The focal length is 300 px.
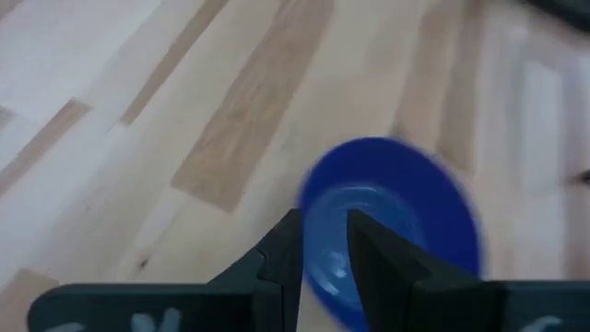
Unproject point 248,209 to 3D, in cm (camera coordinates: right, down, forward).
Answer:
(-3.2, 2.9, 20.3)

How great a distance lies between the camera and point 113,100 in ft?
0.688

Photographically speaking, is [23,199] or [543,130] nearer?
[23,199]

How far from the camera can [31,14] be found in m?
0.220

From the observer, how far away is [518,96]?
1.040 feet

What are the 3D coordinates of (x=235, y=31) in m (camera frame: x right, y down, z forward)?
(-0.053, -0.118, 0.259)

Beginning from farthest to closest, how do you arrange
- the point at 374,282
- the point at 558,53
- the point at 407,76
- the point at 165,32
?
the point at 558,53, the point at 407,76, the point at 165,32, the point at 374,282

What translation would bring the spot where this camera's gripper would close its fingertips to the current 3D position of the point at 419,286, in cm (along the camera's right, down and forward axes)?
(1.3, 0.4, -5.2)

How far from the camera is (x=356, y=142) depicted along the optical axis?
0.611ft

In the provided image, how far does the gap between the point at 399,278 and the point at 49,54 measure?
0.878 feet

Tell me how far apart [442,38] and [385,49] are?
79 mm

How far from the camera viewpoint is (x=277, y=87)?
0.811 feet

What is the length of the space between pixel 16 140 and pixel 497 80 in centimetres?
42.0

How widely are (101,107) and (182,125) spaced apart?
0.055m

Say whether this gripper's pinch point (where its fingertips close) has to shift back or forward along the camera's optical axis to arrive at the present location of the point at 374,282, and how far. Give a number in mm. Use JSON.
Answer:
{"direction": "back", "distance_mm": 31}

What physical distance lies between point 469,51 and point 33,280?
0.418 metres

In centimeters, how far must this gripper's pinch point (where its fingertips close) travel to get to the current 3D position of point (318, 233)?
10.0

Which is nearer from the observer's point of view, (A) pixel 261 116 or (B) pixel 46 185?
(B) pixel 46 185

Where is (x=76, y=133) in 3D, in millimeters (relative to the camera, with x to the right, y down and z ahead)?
(-145, -22, 195)

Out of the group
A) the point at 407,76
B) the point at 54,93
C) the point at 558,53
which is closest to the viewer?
the point at 54,93

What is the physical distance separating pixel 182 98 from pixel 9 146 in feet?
0.351

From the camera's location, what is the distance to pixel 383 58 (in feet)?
0.950

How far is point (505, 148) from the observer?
283mm

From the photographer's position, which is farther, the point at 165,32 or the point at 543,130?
the point at 543,130

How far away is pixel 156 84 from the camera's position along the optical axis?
22.2 cm

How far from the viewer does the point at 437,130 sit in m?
0.271

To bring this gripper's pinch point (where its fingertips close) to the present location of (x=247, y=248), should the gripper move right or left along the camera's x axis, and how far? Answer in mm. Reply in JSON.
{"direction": "left", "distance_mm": 42}
